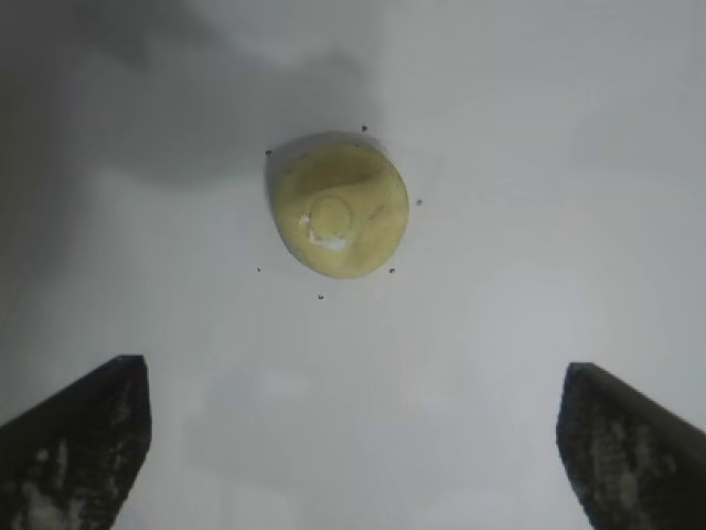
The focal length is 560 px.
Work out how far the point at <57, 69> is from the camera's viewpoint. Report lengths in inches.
About 10.5 inches
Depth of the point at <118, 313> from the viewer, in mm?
About 279 millimetres
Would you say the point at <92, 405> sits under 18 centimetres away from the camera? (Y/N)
Y
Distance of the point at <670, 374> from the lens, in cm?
About 27.2 centimetres
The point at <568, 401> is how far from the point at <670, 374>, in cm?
About 18.8 centimetres
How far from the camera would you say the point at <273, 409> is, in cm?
About 28.2 centimetres
